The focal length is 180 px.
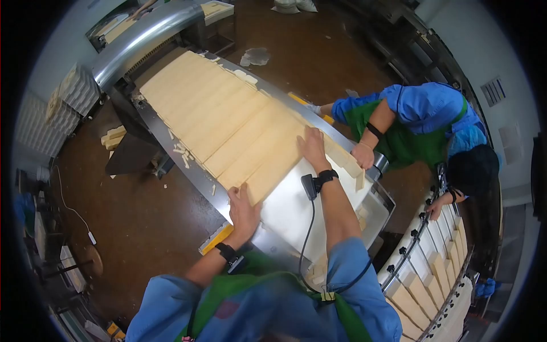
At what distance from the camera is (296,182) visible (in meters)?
0.632

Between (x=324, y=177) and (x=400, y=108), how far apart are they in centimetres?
42.6

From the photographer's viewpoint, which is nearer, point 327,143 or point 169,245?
point 327,143

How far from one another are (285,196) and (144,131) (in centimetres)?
108.3

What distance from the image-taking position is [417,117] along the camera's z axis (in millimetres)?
486

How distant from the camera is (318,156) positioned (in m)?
0.522

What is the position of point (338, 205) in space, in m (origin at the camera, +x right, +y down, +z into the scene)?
(0.137, 0.068, 0.392)

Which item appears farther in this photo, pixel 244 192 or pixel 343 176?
pixel 343 176

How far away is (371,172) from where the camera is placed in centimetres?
65.2

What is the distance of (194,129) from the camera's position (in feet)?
1.990

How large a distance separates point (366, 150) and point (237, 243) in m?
0.567

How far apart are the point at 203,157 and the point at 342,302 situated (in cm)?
58.4

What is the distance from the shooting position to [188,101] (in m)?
0.640

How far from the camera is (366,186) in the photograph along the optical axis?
640 millimetres

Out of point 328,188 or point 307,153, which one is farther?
point 307,153

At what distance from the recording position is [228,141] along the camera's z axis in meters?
0.599

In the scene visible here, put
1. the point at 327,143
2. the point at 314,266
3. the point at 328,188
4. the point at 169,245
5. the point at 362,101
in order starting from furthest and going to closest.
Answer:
the point at 169,245 > the point at 362,101 > the point at 327,143 > the point at 314,266 > the point at 328,188

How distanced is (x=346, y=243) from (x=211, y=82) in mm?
799

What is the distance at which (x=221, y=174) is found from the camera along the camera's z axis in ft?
1.854

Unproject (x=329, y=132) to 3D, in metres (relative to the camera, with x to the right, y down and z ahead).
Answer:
(0.215, -0.190, 0.722)

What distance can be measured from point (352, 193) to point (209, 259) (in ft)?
1.810

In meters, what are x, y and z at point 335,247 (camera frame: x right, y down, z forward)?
(0.117, 0.149, 0.334)

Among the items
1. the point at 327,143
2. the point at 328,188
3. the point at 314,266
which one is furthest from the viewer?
the point at 327,143
